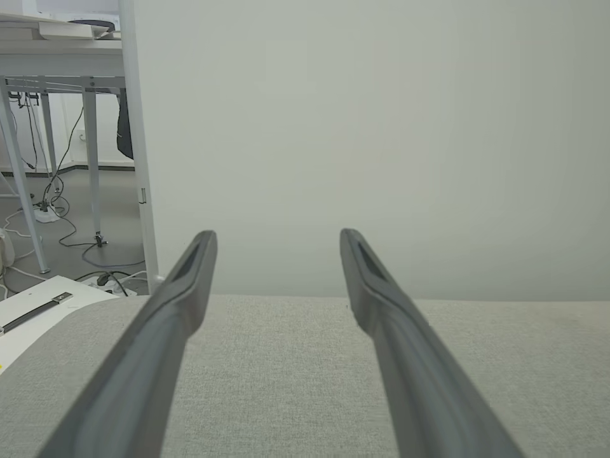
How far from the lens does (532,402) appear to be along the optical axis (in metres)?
0.31

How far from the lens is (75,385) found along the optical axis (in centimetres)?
27.2

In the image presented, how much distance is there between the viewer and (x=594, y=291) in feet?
2.25

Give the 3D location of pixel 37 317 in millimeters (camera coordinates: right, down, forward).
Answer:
(-581, 194, 601)

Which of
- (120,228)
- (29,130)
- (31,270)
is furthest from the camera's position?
(29,130)

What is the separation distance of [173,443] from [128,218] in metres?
1.62

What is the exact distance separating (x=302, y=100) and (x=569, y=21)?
1.382 ft

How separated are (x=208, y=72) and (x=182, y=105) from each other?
0.222 ft

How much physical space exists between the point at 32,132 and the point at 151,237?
212.0 centimetres

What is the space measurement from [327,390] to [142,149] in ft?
1.50

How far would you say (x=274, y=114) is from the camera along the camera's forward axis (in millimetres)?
496

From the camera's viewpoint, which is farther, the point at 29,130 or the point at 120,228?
the point at 29,130

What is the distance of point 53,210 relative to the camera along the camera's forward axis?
4.969 feet

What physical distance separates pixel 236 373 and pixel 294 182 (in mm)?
328

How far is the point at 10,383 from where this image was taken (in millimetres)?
270

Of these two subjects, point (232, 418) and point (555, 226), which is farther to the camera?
point (555, 226)

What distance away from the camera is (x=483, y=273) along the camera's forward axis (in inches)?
25.26

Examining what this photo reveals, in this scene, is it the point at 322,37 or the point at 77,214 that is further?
the point at 77,214

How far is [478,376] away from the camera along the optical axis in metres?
0.33

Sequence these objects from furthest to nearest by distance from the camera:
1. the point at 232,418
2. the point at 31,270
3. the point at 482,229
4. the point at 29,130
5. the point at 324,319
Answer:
the point at 29,130 > the point at 31,270 > the point at 482,229 > the point at 324,319 > the point at 232,418

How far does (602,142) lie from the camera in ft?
1.84

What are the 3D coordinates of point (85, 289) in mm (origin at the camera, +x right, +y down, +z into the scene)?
(-548, 154, 714)

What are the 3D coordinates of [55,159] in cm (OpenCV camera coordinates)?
(-187.3, -52.0, 207.7)
